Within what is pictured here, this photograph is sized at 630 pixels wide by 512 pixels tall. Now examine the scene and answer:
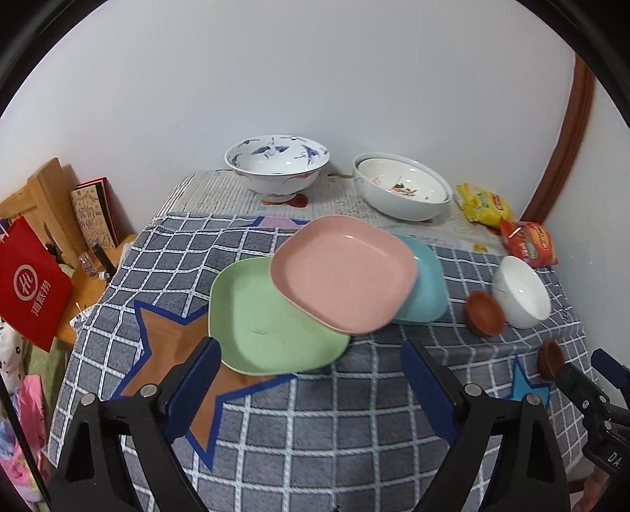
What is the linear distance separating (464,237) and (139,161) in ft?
2.49

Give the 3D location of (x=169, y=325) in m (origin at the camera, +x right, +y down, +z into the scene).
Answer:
(-0.155, 0.056, 0.228)

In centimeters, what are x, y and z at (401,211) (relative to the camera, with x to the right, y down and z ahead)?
(14.7, -10.2, 36.8)

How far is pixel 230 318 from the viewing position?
0.26 m

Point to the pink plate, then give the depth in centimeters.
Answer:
[342,271], 28.0 centimeters

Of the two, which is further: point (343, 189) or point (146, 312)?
point (343, 189)

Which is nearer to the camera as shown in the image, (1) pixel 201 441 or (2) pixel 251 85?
(1) pixel 201 441

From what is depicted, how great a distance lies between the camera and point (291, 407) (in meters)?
0.20

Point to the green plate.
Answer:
(259,331)

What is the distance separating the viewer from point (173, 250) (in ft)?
1.03

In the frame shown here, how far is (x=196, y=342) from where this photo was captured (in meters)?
0.23

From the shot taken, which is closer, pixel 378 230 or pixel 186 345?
pixel 186 345

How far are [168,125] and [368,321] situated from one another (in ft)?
1.83

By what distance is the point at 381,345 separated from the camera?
0.804ft

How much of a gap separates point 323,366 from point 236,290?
135 millimetres

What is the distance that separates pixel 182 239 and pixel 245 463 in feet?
1.02

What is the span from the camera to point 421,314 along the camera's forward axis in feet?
0.91

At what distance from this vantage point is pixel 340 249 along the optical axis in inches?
11.53

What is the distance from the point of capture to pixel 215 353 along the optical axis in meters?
0.10
